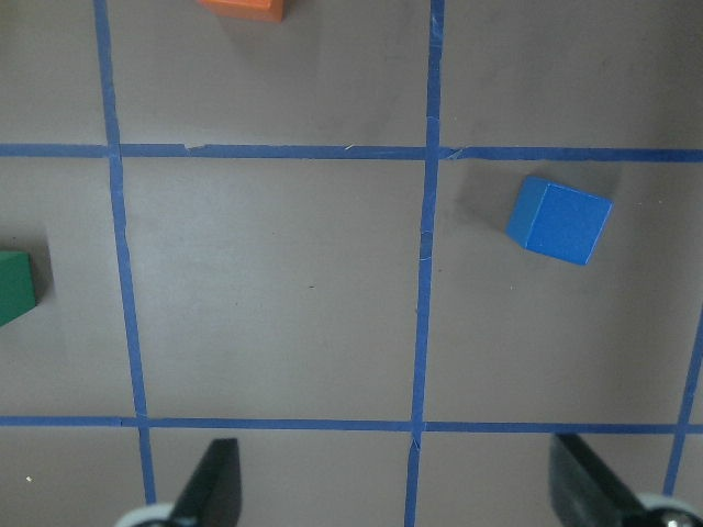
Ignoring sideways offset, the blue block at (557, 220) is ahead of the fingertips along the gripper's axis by 20.2 centimeters.
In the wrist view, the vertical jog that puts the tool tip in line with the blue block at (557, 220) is 6.6 centimeters up.
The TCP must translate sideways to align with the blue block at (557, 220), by 12.8 centimeters to the right.
